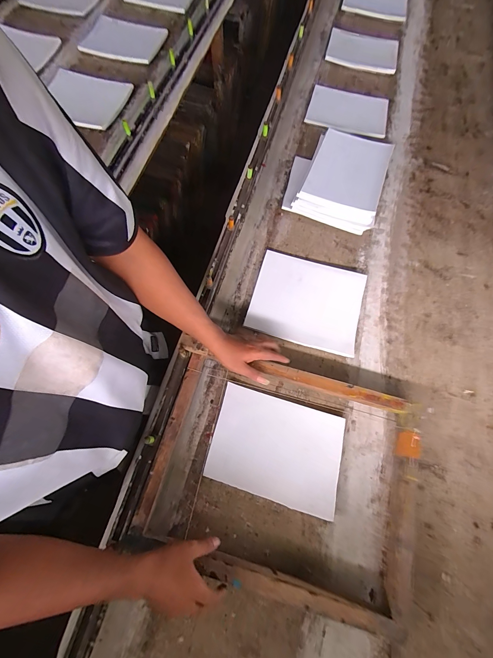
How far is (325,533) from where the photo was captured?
0.550 m

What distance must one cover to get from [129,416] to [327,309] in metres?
0.511

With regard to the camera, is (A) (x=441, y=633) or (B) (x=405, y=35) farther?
(B) (x=405, y=35)

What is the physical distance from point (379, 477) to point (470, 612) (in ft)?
0.797

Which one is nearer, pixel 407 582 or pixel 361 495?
pixel 407 582

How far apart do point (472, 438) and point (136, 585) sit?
69.9 centimetres

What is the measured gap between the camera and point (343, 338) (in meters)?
0.678

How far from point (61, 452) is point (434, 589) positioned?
680 mm

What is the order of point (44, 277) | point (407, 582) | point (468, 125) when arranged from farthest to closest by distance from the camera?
1. point (468, 125)
2. point (407, 582)
3. point (44, 277)

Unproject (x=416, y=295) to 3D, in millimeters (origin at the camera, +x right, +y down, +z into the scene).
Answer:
(446, -88, 744)

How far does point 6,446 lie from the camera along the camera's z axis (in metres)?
0.262

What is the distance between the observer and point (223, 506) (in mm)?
558

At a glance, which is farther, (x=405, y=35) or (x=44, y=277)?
(x=405, y=35)

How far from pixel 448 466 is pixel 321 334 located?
379mm

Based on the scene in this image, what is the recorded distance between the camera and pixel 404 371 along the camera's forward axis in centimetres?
67.5

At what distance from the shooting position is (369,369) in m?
0.680

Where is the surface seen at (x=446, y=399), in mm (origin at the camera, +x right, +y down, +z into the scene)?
(461, 163, 656)

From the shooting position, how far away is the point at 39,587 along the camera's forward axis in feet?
1.126

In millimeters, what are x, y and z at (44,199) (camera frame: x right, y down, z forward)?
(-181, -116, 248)

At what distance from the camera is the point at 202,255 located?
1547mm

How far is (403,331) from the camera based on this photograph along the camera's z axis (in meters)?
0.710

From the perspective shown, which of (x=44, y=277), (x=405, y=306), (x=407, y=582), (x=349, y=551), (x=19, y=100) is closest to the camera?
(x=19, y=100)

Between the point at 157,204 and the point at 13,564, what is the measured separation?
1.191 meters
